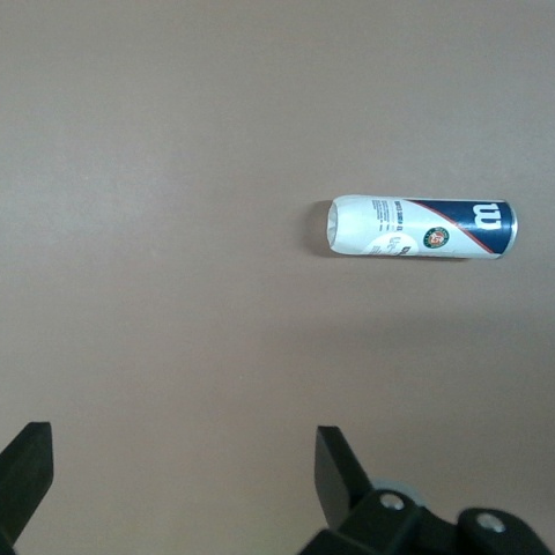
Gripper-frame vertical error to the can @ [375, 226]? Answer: Up 3.8 in.
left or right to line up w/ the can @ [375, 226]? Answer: Right.
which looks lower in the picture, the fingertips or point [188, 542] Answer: Point [188, 542].
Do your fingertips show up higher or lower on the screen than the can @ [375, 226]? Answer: Lower.
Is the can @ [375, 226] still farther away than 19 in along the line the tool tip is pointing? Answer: No.
